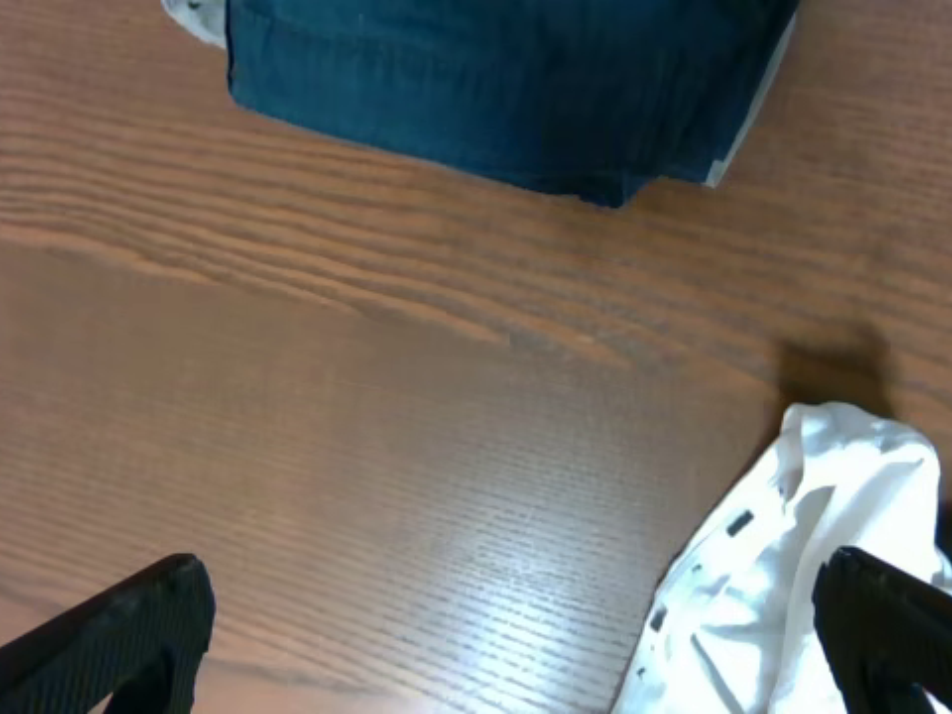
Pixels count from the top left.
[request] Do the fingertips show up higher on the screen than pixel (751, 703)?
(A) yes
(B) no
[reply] A
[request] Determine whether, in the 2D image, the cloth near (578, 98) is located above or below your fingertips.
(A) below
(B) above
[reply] B
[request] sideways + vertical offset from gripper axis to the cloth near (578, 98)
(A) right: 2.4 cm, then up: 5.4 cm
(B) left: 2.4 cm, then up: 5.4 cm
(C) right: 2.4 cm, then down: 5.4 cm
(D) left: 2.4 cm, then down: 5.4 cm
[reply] A
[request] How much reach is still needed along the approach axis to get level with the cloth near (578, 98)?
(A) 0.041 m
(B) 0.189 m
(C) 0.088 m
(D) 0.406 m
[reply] B
